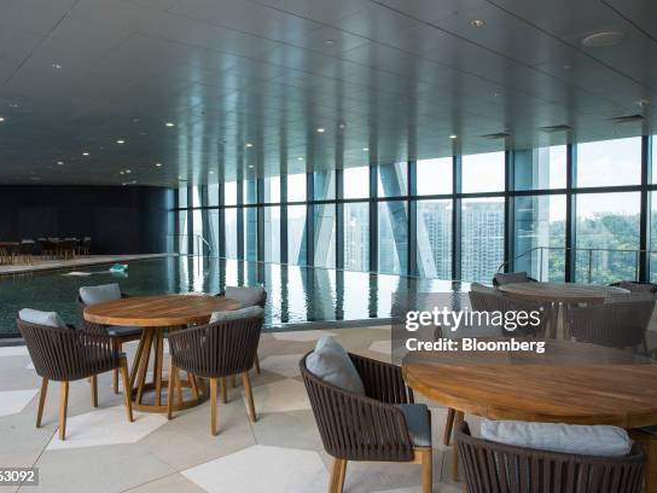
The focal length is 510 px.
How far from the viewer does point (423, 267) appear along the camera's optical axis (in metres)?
13.7

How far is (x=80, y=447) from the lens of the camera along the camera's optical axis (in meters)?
2.98

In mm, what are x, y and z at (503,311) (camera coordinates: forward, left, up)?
(4409, -1510, -559)

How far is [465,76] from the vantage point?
5.85 meters

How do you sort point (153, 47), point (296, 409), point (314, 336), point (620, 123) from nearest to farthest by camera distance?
point (296, 409) → point (153, 47) → point (314, 336) → point (620, 123)

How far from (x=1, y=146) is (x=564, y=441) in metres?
13.0

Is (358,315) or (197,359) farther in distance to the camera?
(358,315)

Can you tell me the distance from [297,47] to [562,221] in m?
8.10

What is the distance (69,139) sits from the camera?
10.3 metres

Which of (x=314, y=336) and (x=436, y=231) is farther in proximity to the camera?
(x=436, y=231)

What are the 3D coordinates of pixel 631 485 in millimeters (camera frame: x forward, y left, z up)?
(1428, -846, -667)

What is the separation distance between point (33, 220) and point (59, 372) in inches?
896

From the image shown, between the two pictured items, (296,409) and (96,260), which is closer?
(296,409)

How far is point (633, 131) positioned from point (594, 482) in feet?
30.5

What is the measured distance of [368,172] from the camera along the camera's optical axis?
14.8 meters

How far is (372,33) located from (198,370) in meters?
3.24

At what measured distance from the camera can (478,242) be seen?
12.5 meters

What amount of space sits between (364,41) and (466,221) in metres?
8.58

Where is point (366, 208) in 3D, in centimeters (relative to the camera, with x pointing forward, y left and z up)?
(1506, -113, 113)

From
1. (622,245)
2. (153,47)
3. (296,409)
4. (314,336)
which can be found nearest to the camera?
(296,409)

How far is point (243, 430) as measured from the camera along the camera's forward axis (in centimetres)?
323

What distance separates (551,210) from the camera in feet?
36.3

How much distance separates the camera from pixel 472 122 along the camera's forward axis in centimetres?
840
